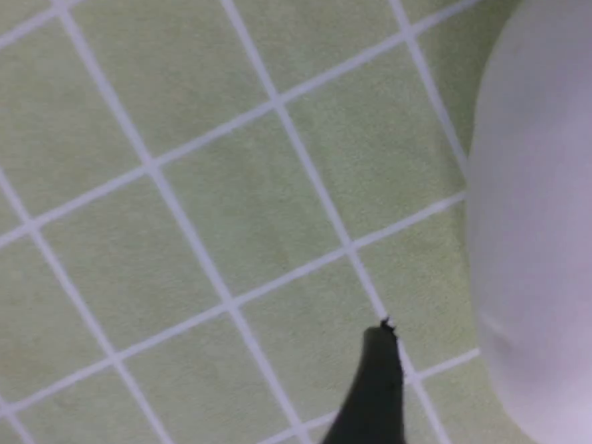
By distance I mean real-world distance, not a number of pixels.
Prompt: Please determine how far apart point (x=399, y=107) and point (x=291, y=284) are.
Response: ~0.062 m

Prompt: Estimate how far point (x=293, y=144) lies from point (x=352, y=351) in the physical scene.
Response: ~0.068 m

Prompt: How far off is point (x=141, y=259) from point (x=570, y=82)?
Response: ~0.127 m

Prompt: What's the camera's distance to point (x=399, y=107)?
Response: ~0.173 m

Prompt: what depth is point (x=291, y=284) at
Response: ~0.187 m

